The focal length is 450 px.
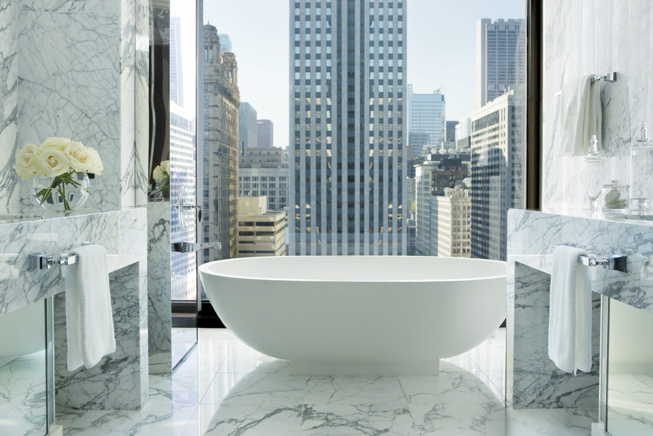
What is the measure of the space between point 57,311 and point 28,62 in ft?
4.16

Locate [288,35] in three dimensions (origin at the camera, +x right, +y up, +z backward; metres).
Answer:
(-0.31, 1.48, -3.69)

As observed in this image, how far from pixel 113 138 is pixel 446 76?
257 centimetres

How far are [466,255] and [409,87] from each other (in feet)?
4.80

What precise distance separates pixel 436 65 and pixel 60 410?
3.42 m

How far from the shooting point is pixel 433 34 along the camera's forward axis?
12.0 feet

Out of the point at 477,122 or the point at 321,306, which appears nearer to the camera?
the point at 321,306

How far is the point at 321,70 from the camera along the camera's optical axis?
12.2ft

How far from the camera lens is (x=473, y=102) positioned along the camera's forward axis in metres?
3.67

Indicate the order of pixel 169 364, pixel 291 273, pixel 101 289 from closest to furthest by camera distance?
1. pixel 101 289
2. pixel 169 364
3. pixel 291 273

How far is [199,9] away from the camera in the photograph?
3.64 meters

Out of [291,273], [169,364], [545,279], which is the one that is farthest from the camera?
[291,273]

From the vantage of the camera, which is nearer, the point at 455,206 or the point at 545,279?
the point at 545,279

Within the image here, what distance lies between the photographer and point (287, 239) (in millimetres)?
3854

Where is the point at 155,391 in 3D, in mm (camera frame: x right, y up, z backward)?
(-945, -961, -2510)

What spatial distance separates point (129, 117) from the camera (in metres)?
2.48

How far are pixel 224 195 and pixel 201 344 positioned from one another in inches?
47.5

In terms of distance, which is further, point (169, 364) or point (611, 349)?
point (169, 364)

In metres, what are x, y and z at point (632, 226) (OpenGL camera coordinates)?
(0.92, -0.03, -1.36)

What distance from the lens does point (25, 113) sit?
232cm

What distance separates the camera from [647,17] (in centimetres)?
204

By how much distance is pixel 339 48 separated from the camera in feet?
12.2

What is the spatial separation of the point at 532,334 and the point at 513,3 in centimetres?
261
